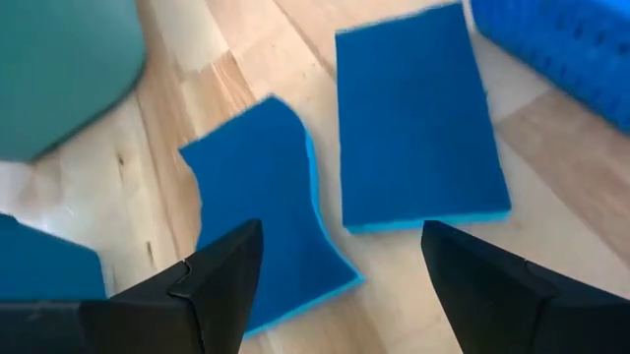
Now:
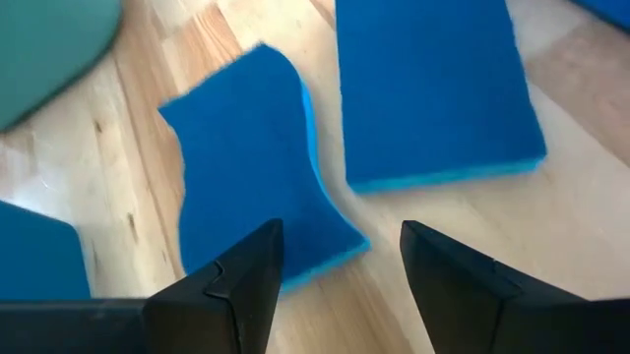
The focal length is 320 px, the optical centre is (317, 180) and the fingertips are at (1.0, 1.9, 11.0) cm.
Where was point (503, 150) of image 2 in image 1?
[476, 203]
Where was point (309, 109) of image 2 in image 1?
[312, 156]
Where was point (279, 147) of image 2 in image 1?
[284, 192]
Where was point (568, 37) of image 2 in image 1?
[533, 104]
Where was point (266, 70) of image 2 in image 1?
[274, 119]
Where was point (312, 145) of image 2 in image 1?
[314, 188]
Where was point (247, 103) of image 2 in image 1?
[258, 150]
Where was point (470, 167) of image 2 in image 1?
[448, 214]
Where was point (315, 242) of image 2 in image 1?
[313, 276]
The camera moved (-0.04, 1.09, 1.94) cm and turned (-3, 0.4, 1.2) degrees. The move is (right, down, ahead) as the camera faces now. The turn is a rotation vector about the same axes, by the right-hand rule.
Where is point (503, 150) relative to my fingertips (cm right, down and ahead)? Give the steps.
In image 1: (476, 203)
Lens distortion: small
Corrected for the turn = (476, 203) rotated by (3, -0.4, -1.2) degrees = (473, 183)
Parallax in y = 183 − 150 = 33 px
Pixels from centre = 183 − 180 = 3 px
Depth = (focal length × move down − pixels from centre × move ahead) / parallax = (320 × 1.09 − 3 × 1.94) / 33 = (348.8 − 5.82) / 33 = 342.98 / 33 = 10.4 cm
Right of the camera = (x − centre x) × depth / focal length = (503 − 317) × 10.4 / 320 = 6.0 cm
Down from the camera = (y − centre y) × depth / focal length = (150 − 180) × 10.4 / 320 = -1.0 cm
Offset = (right, down, depth) − fingertips = (6.0, -1.0, 10.4) − (1.0, 1.9, 11.0) = (5.0, -2.9, -0.6) cm
Between the fingers? no
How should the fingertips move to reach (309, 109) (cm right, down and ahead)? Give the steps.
In image 1: (312, 156)
Lens distortion: small
Corrected for the turn = (312, 156) rotated by (3, -0.4, -1.2) degrees = (309, 139)
Parallax in y = 139 − 109 = 30 px
Pixels from centre = 139 − 180 = -41 px
Depth = (focal length × move down − pixels from centre × move ahead) / parallax = (320 × 1.09 − (-41) × 1.94) / 30 = (348.8 − (-79.54)) / 30 = 428.34 / 30 = 14.3 cm
Right of the camera = (x − centre x) × depth / focal length = (309 − 317) × 14.3 / 320 = -0.4 cm
Down from the camera = (y − centre y) × depth / focal length = (109 − 180) × 14.3 / 320 = -3.2 cm
Offset = (right, down, depth) − fingertips = (-0.4, -3.2, 14.3) − (1.0, 1.9, 11.0) = (-1.4, -5.1, 3.3) cm
Between the fingers? no
